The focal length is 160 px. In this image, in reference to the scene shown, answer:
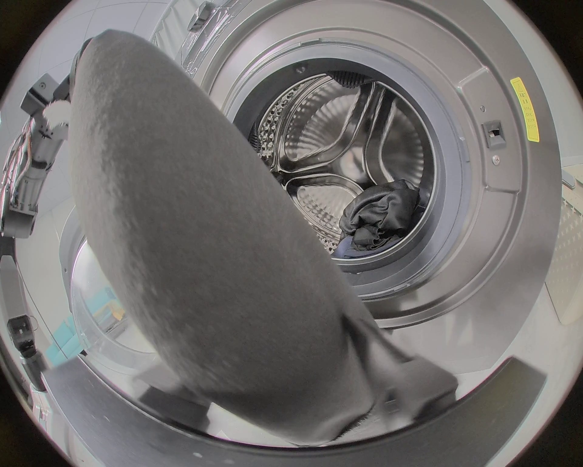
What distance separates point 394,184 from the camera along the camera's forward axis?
0.260 metres

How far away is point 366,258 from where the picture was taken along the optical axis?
258mm

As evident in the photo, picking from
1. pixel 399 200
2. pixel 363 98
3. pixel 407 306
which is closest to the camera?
pixel 407 306

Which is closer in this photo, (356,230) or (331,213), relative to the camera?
(356,230)

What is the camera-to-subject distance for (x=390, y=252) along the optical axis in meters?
0.222

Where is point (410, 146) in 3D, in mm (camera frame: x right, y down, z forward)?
(289, -212, 299)

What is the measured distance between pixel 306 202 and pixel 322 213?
0.068 metres

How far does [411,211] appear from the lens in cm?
23.2

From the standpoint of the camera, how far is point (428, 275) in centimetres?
14.4

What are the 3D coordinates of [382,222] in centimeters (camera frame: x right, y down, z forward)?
(15.4, -1.9, 24.6)

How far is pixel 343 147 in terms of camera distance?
0.368 meters

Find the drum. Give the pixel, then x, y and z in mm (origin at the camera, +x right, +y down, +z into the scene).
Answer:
(340, 151), at (128, -215, 378)

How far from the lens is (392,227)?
0.236 m

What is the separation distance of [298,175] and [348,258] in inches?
12.77

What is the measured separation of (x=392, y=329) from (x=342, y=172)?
380 millimetres

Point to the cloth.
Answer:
(200, 244)

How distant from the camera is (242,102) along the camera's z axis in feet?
0.514

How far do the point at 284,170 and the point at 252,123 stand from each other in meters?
0.308

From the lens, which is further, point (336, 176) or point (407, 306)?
point (336, 176)
